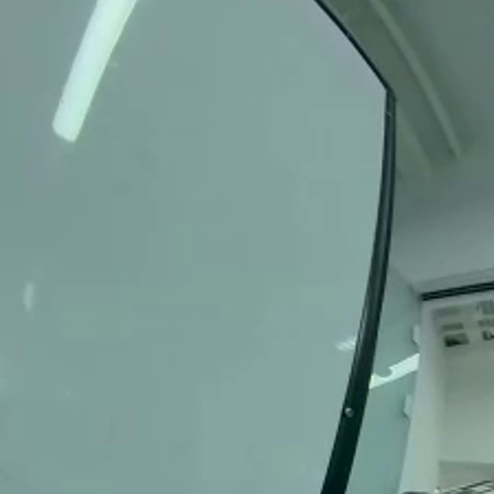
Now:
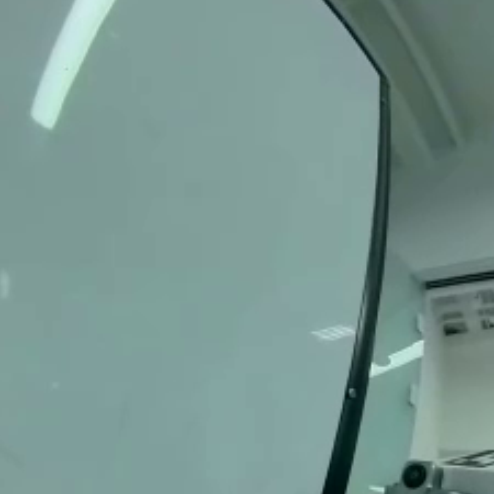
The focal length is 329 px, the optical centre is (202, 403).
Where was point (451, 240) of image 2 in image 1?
[448, 252]
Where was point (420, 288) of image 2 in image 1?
[417, 300]
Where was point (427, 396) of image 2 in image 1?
[424, 409]
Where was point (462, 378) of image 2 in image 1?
[461, 391]
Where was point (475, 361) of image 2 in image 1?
[474, 373]
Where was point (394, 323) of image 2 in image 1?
[391, 336]
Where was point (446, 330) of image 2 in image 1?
[447, 341]
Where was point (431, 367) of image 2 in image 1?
[430, 380]
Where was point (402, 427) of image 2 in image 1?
[396, 436]
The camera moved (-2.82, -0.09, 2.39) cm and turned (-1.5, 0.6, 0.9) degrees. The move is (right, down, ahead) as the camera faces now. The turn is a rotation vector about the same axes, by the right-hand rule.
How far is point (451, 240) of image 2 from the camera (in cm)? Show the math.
Match in image 1: (448, 252)
Lens distortion: too large to triangulate
Depth by eye ≈ 123.9 cm
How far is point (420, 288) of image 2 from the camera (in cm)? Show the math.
Match in image 1: (417, 300)
Lens distortion: too large to triangulate
Depth by eye ≈ 127.2 cm
